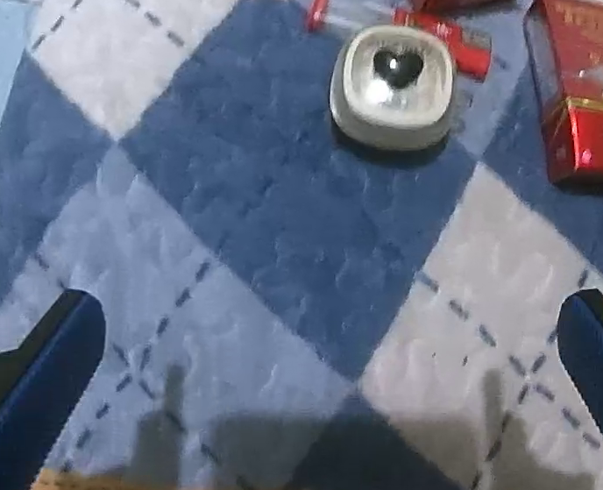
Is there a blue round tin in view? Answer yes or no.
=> No.
At which pixel can you see a black heart, and how far away, in centimetres?
=> (x=397, y=65), 18 cm
